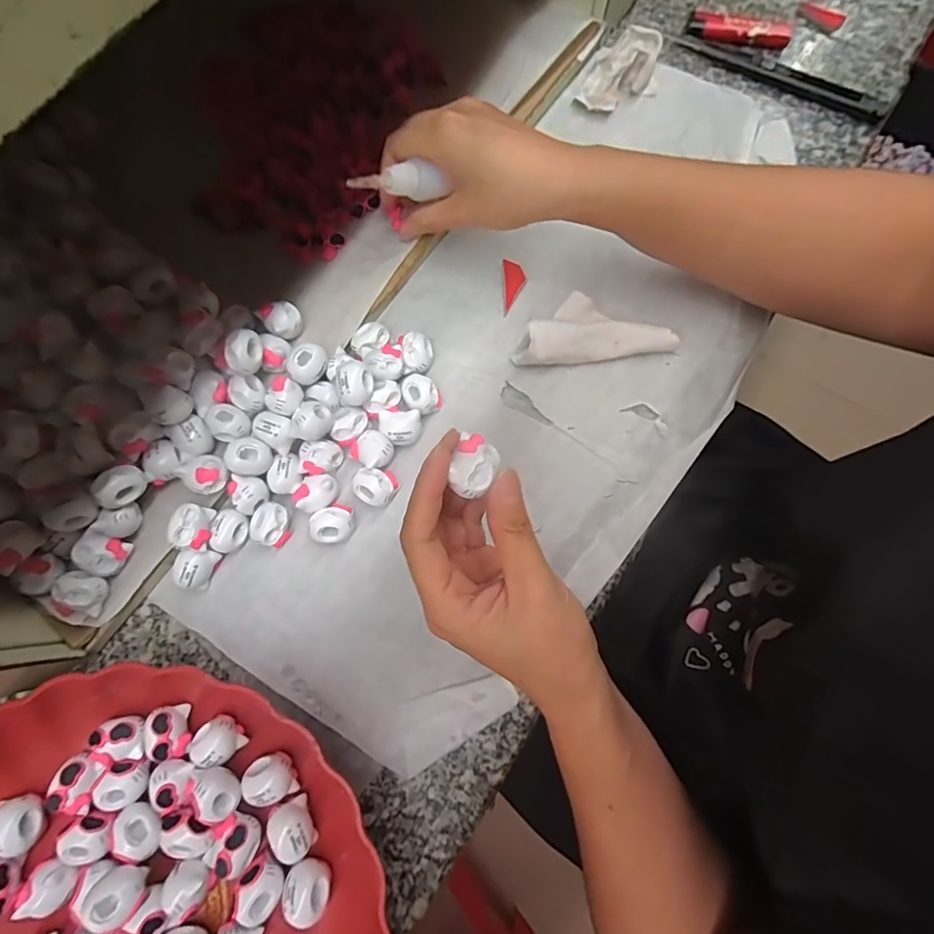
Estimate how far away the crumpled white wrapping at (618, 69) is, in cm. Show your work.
Opposite edges: (647, 27), (596, 112)
Real size ~ 7.0 cm
Size in pixels = sqrt((647 - 596)**2 + (112 - 27)**2) = 99 px
Focal length ~ 510 px
Depth = focal length * real size / size in pixels = 510 * 7.0 / 99 = 36.1 cm
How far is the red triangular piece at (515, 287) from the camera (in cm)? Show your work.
Opposite edges: (505, 259), (508, 313)
Real size ~ 3.6 cm
Size in pixels = sqrt((508 - 505)**2 + (313 - 259)**2) = 54 px
Depth = focal length * real size / size in pixels = 510 * 3.6 / 54 = 34.0 cm
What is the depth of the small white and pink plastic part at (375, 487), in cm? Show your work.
Opposite edges: (351, 486), (399, 486)
Real size ~ 2.9 cm
Size in pixels = 399 - 351 = 48 px
Depth = focal length * real size / size in pixels = 510 * 2.9 / 48 = 30.8 cm
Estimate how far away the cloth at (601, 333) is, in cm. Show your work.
Opposite edges: (517, 347), (680, 341)
Real size ~ 10.4 cm
Size in pixels = sqrt((680 - 517)**2 + (347 - 341)**2) = 163 px
Depth = focal length * real size / size in pixels = 510 * 10.4 / 163 = 32.5 cm
